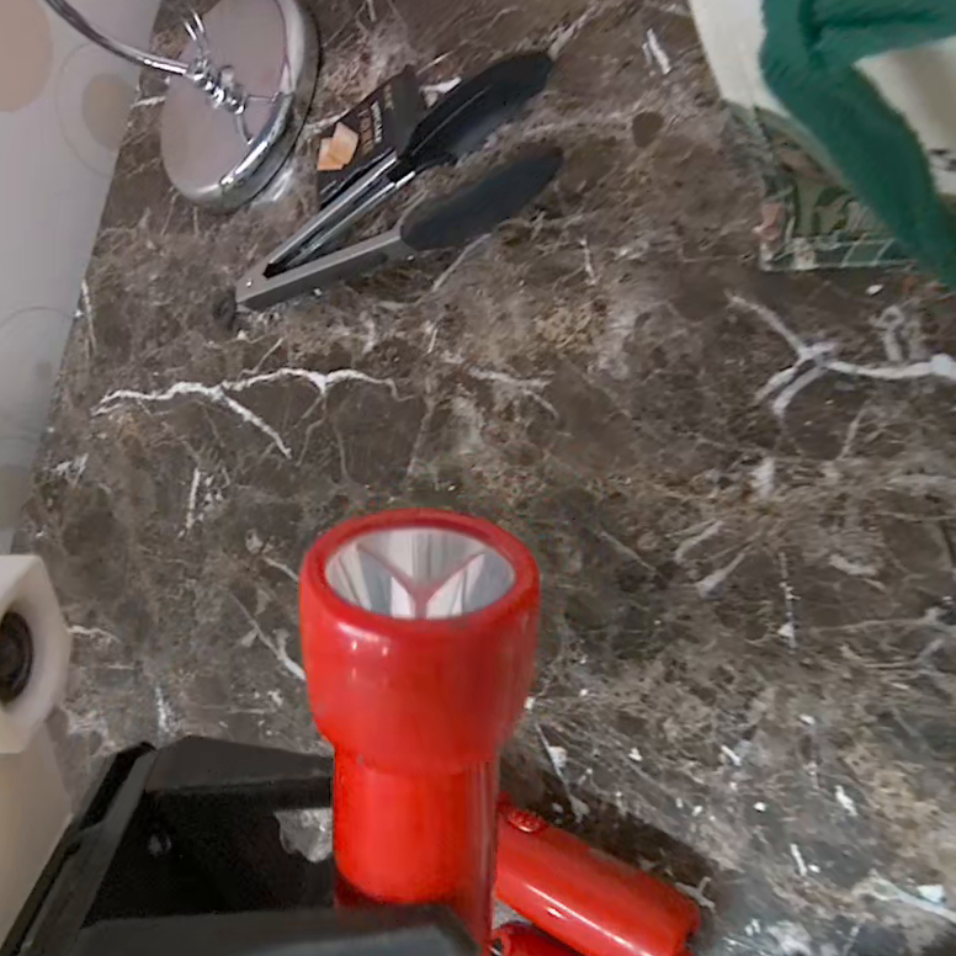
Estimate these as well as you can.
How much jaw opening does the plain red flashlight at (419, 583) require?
37 mm

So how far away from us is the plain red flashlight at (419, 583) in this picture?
163 mm

